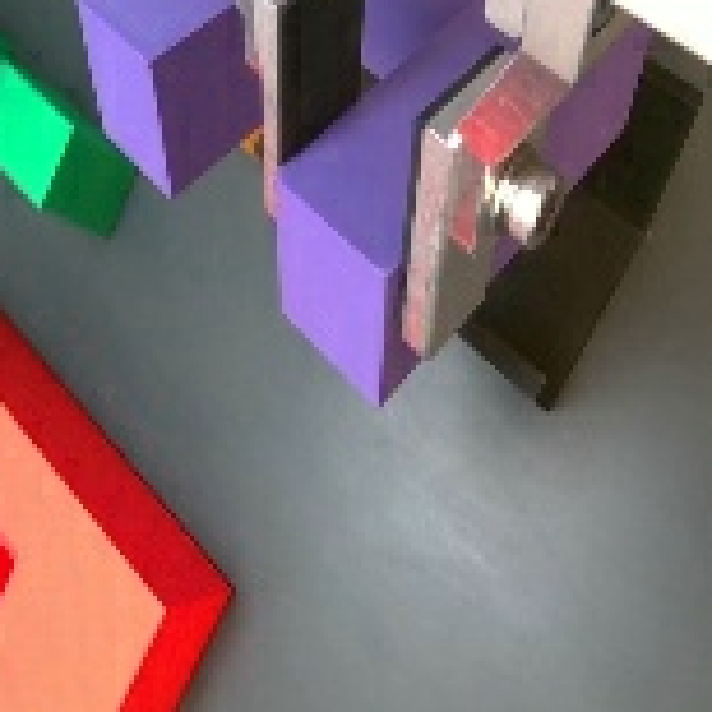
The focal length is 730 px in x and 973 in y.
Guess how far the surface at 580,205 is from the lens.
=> about 264 millimeters
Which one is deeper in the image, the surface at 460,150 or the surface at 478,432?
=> the surface at 478,432
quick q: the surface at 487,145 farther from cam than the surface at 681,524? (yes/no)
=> no
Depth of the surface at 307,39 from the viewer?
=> about 144 millimeters
